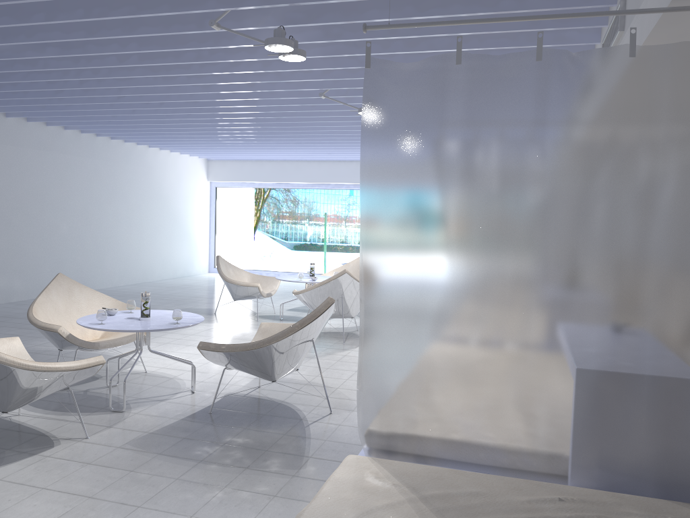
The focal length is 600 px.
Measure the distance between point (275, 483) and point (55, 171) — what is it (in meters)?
7.46

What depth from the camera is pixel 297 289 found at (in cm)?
1060

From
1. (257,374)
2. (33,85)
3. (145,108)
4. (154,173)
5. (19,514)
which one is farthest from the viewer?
(154,173)

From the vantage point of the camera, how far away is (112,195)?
996cm

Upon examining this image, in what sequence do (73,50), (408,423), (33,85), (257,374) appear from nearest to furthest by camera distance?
(408,423)
(257,374)
(73,50)
(33,85)

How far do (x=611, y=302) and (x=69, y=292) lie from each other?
13.5 ft

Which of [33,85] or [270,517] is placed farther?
[33,85]

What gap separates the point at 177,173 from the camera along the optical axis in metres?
11.8

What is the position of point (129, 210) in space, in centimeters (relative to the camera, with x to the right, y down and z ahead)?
(-376, -84, 1041)

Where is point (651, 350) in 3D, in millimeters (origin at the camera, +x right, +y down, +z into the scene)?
(1034, 308, 2017)

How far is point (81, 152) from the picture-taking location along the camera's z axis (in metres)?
9.22

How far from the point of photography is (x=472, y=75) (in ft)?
7.01

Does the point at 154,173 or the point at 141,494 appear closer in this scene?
the point at 141,494

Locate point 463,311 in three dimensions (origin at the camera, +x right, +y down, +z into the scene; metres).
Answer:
(0.43, 0.19, 2.17)

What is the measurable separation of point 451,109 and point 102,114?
6.39m

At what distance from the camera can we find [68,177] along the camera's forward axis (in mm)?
8986

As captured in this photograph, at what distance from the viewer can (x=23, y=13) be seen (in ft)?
12.7

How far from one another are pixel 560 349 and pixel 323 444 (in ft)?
5.45

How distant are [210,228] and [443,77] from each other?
11460 millimetres

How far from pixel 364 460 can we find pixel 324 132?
6816mm

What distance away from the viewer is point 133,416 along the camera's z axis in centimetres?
369

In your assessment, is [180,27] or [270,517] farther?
[180,27]

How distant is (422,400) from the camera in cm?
224
